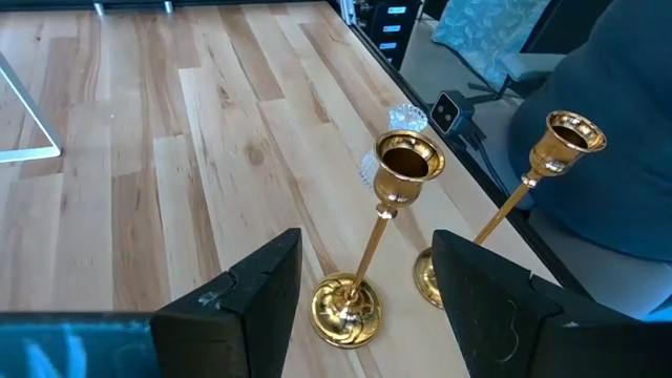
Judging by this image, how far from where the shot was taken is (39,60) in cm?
47.7

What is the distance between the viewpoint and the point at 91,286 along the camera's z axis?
0.944 feet

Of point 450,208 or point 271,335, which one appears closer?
point 271,335

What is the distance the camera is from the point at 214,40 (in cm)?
57.5

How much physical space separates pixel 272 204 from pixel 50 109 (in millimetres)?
310

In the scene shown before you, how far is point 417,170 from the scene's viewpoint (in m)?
0.16

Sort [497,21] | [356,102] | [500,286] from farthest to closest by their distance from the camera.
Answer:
[497,21], [356,102], [500,286]

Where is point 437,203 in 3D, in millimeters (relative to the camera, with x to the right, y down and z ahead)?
(118, 11, 407)

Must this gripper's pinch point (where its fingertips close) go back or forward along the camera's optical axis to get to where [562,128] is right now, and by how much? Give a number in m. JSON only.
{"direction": "forward", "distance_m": 0.086}

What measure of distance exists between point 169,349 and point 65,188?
406mm

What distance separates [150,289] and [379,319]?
20.2cm

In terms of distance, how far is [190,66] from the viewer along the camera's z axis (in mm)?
515

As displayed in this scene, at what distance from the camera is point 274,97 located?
493mm

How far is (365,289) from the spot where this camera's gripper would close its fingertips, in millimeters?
215

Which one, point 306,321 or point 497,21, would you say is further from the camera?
point 497,21

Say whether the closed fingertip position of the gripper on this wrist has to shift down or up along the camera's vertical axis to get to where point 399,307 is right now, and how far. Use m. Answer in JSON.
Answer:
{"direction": "down", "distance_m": 0.087}

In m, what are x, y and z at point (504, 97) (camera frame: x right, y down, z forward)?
(1.028, -0.596, 2.091)

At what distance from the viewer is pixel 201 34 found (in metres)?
0.58

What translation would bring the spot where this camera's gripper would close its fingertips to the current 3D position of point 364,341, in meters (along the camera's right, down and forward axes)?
(0.013, 0.106, 0.178)

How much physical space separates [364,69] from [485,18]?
206.7cm

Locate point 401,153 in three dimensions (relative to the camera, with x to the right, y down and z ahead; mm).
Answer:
(31, -19, 166)

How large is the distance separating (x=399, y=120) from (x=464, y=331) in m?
0.29

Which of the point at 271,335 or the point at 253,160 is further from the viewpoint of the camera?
the point at 253,160

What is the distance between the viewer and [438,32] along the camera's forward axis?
99.03 inches

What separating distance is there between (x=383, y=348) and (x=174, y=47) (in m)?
0.54

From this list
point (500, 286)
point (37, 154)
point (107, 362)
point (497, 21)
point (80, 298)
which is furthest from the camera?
point (497, 21)

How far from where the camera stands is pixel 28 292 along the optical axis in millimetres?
278
